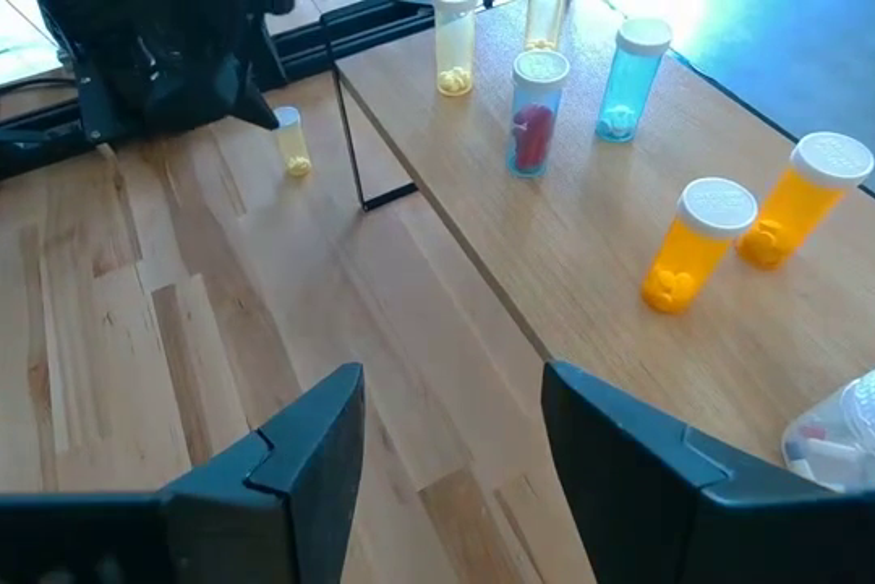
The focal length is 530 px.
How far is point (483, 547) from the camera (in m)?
0.319
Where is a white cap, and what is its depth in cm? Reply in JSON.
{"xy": [717, 211], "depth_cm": 19.1}
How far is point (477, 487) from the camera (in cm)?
33.9
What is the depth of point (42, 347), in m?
0.417
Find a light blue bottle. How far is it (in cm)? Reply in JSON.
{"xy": [645, 33], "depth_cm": 25.6}
